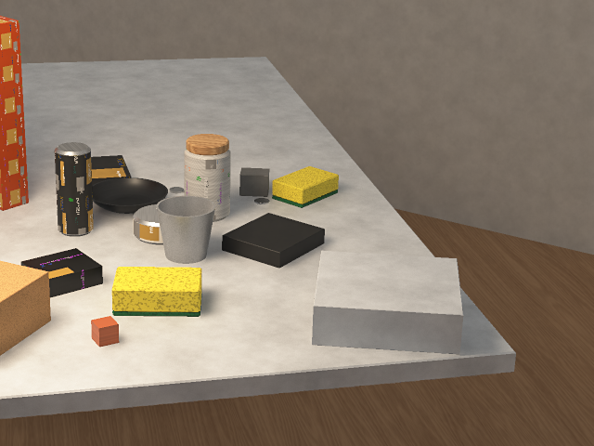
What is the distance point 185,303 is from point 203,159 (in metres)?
0.337

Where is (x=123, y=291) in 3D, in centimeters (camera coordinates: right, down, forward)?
(-22.4, 8.8, 158.1)

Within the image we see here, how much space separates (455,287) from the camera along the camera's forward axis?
157.8 centimetres

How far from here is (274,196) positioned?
2.006 metres

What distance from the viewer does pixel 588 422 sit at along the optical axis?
2.951 metres

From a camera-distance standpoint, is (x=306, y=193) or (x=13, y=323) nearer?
(x=13, y=323)

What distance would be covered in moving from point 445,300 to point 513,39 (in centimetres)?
243.1

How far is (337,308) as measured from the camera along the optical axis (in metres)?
1.514

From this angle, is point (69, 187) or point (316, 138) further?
point (316, 138)

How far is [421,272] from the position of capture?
1.618 meters

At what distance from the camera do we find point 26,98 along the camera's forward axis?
250.3cm

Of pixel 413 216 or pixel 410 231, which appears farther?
pixel 413 216

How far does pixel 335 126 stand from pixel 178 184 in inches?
88.10

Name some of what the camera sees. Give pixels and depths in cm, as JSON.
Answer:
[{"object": "jar", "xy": [209, 171], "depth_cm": 186.9}, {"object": "block", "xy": [254, 182], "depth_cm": 200.9}]

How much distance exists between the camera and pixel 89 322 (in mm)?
1574

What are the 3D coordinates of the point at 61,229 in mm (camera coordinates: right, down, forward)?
(-353, 10, 1835)

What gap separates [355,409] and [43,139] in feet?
3.670

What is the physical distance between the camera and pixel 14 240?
1.816 m
